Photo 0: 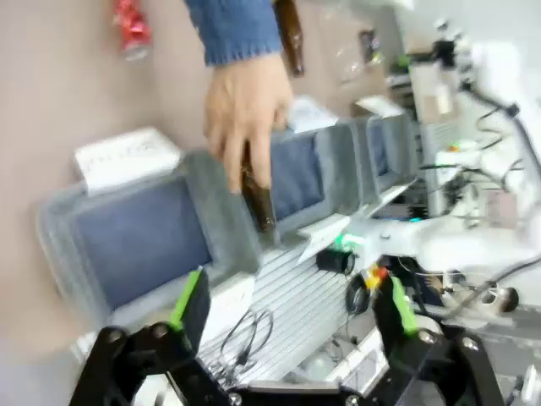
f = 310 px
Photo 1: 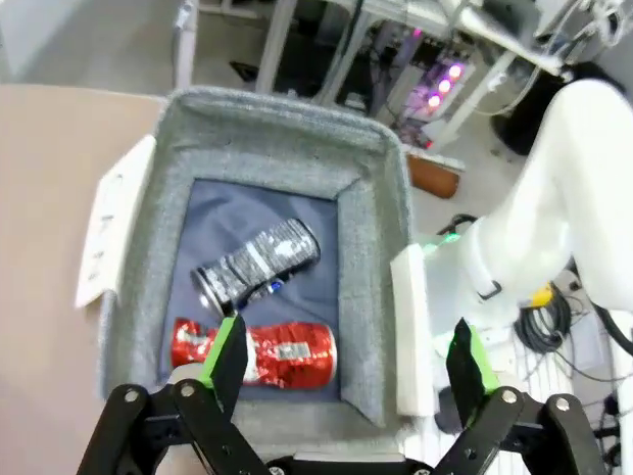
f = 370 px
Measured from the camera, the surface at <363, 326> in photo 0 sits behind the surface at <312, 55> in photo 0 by 462 mm.
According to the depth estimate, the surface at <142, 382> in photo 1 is 259 mm from the camera.
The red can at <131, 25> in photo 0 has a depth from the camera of 372 mm.
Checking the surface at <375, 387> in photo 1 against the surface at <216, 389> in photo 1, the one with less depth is the surface at <216, 389> in photo 1.
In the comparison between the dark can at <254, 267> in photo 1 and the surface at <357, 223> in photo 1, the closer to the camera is the dark can at <254, 267> in photo 1.
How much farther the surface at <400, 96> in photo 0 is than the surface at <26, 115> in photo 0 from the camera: 1906 mm.
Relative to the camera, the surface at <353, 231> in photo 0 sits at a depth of 1023 mm.
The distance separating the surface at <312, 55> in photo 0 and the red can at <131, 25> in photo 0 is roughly 474 mm.
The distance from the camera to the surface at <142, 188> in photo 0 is 454 mm.
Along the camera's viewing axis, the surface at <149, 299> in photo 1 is 292 mm out.
